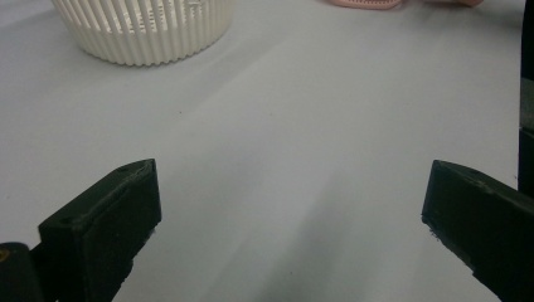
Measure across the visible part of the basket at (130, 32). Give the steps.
Real size ~ 12.0 cm
Opposite edges: (71, 32), (223, 32)
Size in pixels = 223 - 71 = 152 px
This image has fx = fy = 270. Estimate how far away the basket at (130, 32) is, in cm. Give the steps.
Depth = focal length * real size / size in pixels = 270 * 12.0 / 152 = 21.3 cm
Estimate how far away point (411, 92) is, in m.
0.241
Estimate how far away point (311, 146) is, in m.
0.192
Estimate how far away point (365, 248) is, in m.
0.151
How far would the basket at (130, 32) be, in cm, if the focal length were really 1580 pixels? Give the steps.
Depth = focal length * real size / size in pixels = 1580 * 12.0 / 152 = 124.7 cm
